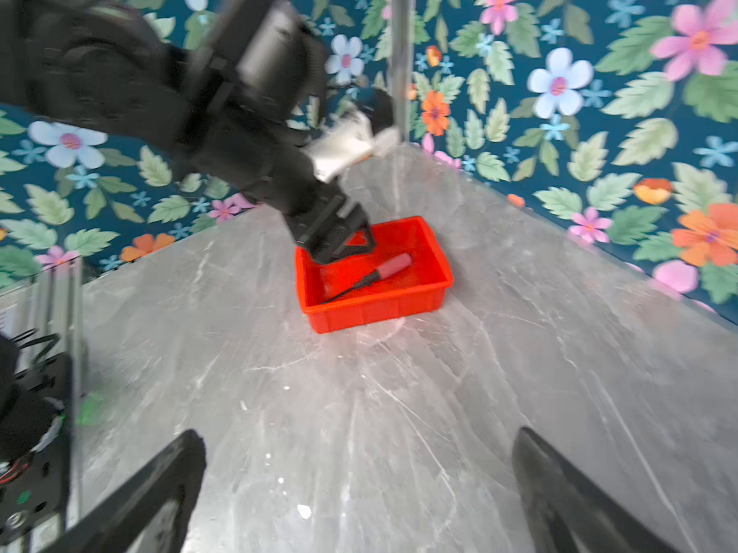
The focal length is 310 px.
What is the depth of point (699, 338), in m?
0.383
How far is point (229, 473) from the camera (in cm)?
32.9
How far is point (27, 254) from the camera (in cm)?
56.0
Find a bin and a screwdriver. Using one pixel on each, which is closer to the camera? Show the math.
Bin: pixel (375, 307), depth ≈ 40.9 cm
Screwdriver: pixel (375, 275), depth ≈ 47.2 cm
Depths: 40.9 < 47.2
Closer: bin
